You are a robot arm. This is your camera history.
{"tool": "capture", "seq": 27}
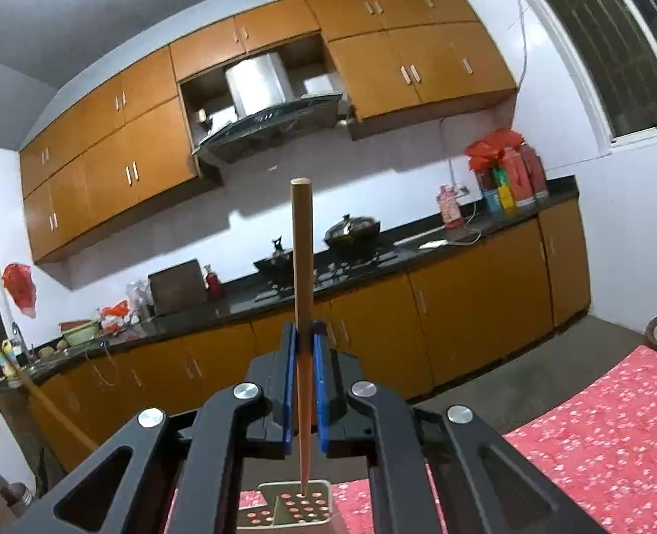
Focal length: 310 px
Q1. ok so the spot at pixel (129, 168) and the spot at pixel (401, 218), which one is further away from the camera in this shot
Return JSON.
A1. {"value": "spot at pixel (401, 218)"}

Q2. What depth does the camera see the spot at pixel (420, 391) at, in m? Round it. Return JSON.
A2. {"value_m": 1.5}

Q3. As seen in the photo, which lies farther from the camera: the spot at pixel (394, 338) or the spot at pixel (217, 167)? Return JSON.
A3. {"value": "spot at pixel (217, 167)"}

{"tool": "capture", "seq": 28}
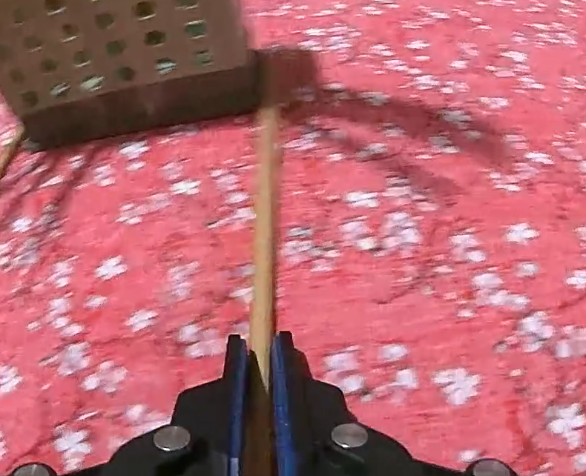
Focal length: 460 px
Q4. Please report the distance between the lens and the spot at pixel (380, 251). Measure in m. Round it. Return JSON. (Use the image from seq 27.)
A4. {"value_m": 1.7}

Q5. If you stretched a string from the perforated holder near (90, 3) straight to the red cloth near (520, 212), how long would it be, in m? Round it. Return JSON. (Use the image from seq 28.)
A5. {"value_m": 0.2}

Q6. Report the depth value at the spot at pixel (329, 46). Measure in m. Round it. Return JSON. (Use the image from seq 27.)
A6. {"value_m": 1.4}

